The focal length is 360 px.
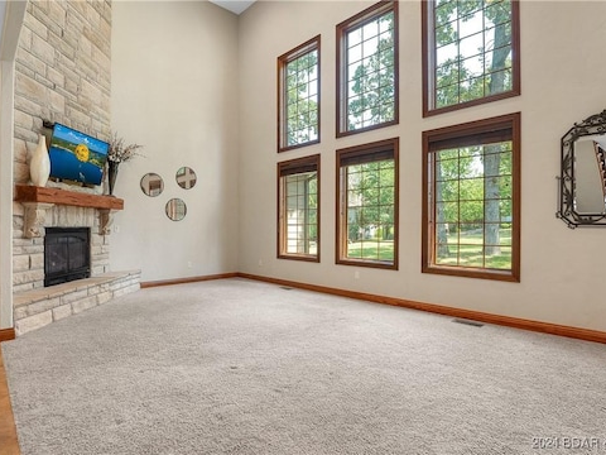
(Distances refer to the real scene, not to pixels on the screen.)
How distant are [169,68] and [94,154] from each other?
275 cm

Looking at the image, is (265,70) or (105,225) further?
(265,70)

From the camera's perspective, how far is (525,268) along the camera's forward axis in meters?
4.21

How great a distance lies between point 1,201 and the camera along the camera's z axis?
347 cm

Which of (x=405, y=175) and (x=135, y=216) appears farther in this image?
(x=135, y=216)

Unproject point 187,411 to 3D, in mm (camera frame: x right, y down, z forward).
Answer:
(-697, 1101, 2107)

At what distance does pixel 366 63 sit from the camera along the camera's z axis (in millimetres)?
5949

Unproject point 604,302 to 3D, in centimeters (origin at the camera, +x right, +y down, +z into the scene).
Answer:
(294, 74, 374)

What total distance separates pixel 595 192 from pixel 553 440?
2832mm

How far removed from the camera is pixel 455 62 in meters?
4.97

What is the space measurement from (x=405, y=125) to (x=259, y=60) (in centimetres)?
402

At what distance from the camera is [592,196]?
3.81 metres

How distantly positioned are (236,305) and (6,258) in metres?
2.75

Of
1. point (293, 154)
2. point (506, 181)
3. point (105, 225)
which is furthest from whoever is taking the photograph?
point (293, 154)

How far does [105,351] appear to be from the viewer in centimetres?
310

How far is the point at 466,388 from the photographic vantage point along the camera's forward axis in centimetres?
255

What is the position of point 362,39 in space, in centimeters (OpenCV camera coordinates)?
(97, -310, 601)

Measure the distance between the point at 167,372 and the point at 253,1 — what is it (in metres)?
7.88

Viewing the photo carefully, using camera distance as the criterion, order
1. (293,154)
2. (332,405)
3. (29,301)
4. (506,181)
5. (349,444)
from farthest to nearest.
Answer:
1. (293,154)
2. (506,181)
3. (29,301)
4. (332,405)
5. (349,444)

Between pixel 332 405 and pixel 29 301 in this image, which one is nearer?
pixel 332 405

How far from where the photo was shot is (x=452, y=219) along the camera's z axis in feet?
16.2

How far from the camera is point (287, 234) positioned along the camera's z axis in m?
7.22

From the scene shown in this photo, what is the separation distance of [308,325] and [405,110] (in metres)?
3.34
